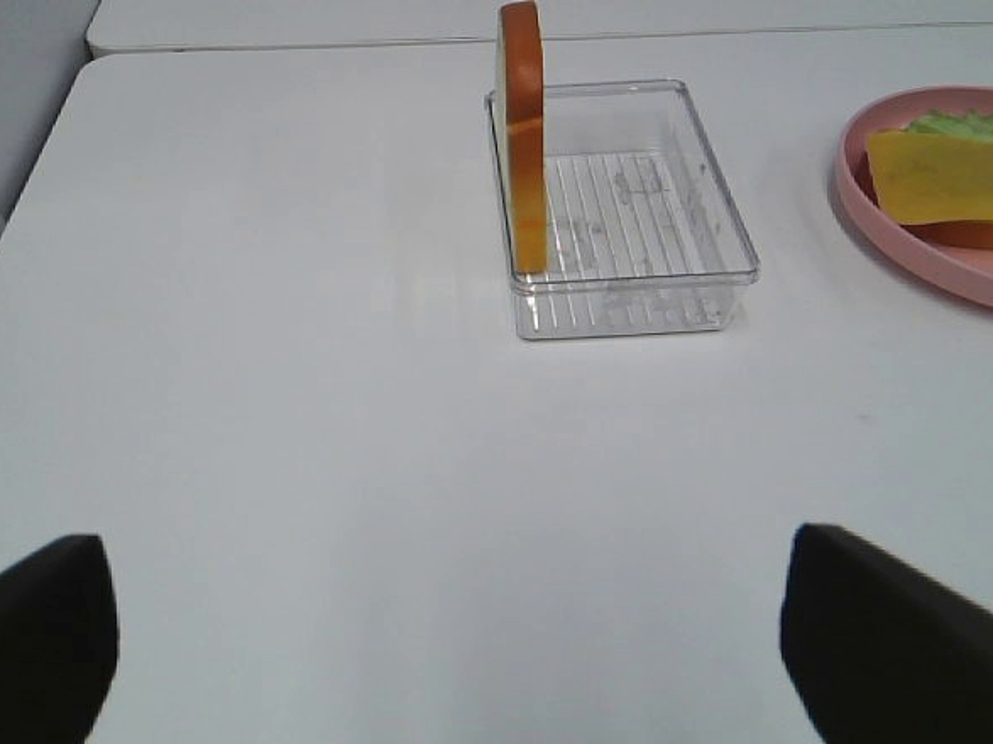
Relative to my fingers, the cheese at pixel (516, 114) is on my right.
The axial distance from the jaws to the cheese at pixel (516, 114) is 35.6 centimetres.
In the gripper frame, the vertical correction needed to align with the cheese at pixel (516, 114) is 4.2 centimetres up.
